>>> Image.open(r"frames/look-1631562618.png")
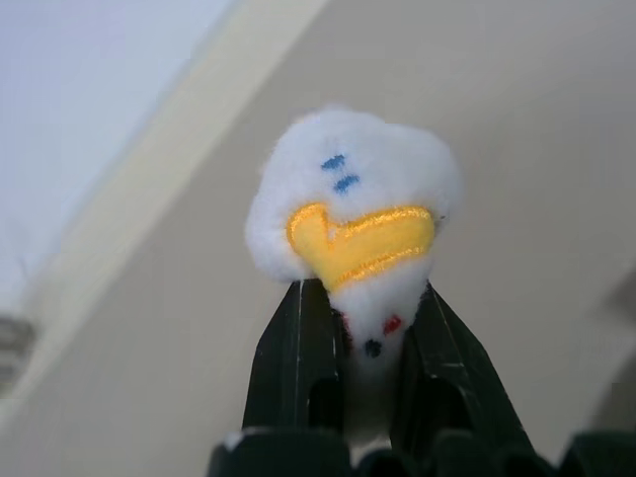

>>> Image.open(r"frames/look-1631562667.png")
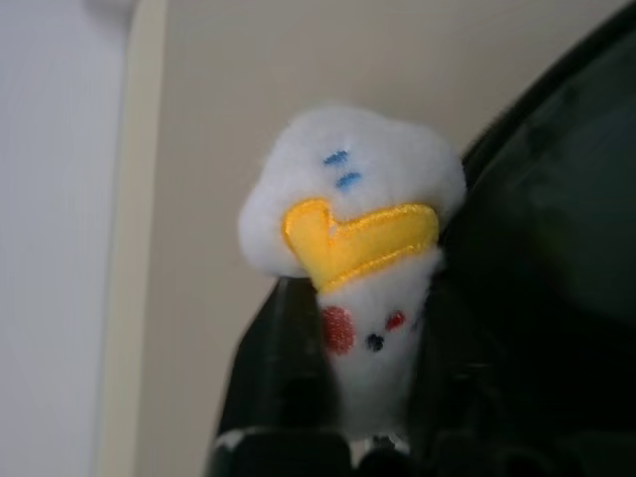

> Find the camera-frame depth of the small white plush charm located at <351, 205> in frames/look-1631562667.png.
71 mm
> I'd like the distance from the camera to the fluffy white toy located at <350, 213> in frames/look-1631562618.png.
71 mm
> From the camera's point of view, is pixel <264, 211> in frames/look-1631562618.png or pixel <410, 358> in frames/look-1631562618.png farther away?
pixel <264, 211> in frames/look-1631562618.png
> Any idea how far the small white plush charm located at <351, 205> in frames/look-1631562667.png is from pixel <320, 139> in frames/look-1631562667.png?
17 mm
